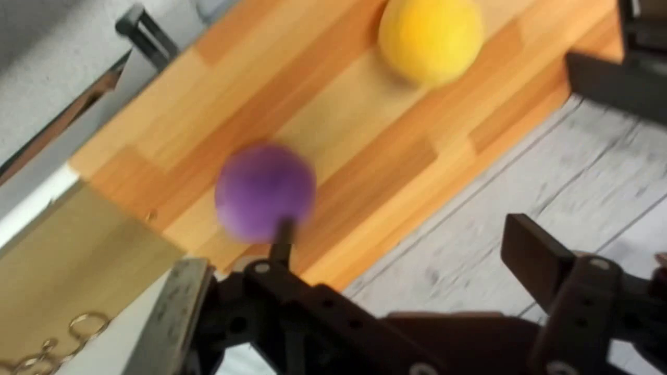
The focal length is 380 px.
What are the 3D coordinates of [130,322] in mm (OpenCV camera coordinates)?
(-203, 134, 382)

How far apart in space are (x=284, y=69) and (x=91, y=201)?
0.781 feet

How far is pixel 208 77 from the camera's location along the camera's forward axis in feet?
0.785

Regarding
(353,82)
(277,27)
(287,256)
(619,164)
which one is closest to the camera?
(287,256)

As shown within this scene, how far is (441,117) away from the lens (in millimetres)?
311

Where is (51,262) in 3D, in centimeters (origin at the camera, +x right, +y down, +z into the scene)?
(-27.1, 7.1, 36.8)

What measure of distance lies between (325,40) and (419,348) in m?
0.216

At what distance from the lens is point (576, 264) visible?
0.119 m

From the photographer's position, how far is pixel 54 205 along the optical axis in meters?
0.343

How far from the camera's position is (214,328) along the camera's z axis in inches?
4.34

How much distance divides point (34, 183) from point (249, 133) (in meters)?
0.189

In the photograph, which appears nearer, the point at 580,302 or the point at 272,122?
the point at 580,302

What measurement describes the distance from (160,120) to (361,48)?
139mm

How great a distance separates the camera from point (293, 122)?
0.876 ft

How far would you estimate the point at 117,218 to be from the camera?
1.230ft

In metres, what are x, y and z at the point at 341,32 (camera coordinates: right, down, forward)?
(0.005, -0.101, 0.249)

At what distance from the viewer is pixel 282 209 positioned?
0.261 meters

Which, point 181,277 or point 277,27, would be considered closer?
point 181,277

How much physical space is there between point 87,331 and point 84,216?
0.147 meters

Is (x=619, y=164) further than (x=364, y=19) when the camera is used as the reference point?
Yes

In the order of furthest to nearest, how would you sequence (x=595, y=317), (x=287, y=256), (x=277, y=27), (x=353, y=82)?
(x=353, y=82) > (x=277, y=27) > (x=287, y=256) > (x=595, y=317)

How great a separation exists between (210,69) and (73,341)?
0.368 meters

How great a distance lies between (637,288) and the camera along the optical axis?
11.3 cm
